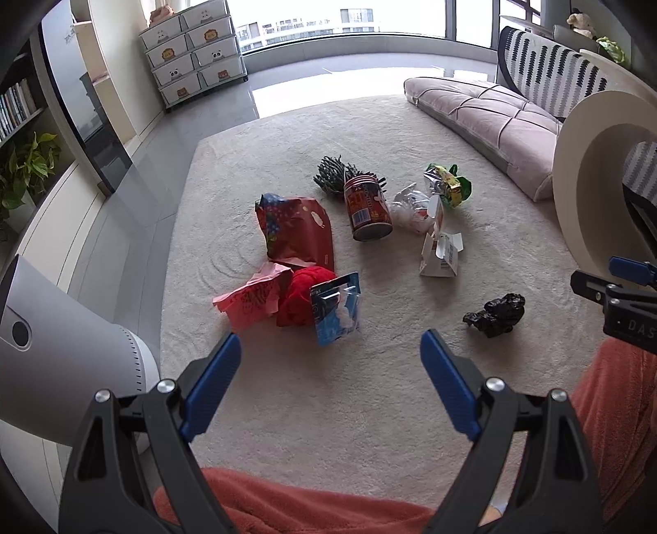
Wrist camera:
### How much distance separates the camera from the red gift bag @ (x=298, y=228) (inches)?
Somewhere near 14.4 in.

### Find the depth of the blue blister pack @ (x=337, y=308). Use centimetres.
It's about 29.7 cm away.

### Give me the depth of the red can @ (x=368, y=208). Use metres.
That's 0.357 m.

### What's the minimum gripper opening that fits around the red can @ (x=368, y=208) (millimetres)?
Something like 59 mm.

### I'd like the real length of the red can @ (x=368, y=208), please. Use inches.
Roughly 4.0 in.

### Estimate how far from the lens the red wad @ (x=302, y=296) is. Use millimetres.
282 mm.

